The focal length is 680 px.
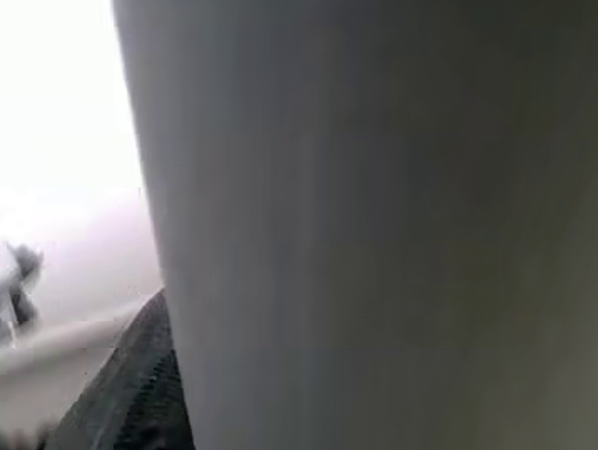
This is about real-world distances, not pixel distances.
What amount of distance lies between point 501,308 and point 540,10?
24mm

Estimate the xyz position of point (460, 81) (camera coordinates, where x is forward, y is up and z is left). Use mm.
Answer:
(40, 8, -9)

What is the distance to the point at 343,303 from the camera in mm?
53

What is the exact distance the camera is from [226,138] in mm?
50

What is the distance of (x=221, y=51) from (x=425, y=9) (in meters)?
0.01

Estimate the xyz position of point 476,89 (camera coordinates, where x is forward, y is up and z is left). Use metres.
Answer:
(0.040, 0.008, -0.010)

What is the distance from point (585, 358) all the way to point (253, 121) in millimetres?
32

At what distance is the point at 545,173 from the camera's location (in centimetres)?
4.3

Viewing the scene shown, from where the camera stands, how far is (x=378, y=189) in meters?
0.05

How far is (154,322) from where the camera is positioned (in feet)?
0.26

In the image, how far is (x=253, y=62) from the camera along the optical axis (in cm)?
4.5

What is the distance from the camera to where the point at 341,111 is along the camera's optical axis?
4.4 cm

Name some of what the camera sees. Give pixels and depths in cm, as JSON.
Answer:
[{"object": "leg", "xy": [436, 148], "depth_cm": 4.3}]

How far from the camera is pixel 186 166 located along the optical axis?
0.179ft

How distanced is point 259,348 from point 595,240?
0.03 metres
